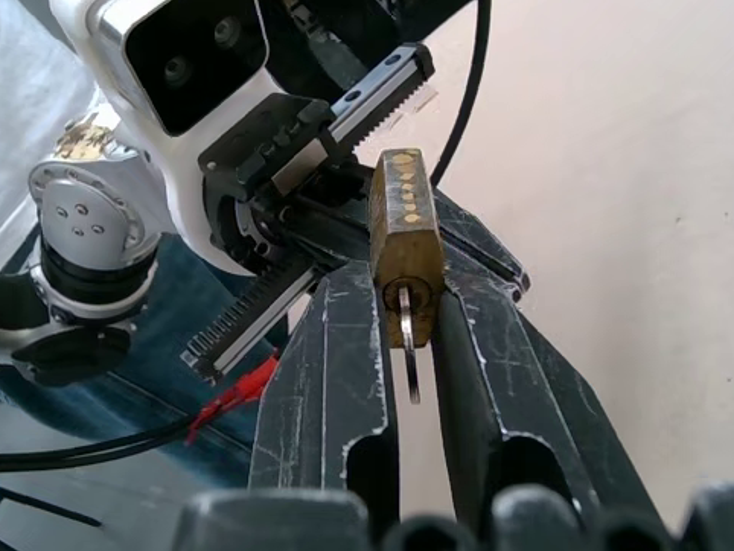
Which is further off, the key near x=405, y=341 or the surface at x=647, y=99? the surface at x=647, y=99
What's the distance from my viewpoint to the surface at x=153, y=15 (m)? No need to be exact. ~0.14 m
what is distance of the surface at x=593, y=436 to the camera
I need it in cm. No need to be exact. ~6 cm
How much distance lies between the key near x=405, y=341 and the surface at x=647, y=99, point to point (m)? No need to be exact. ~0.29 m
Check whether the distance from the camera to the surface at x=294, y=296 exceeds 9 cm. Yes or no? yes
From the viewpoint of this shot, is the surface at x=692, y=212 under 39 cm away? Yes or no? yes
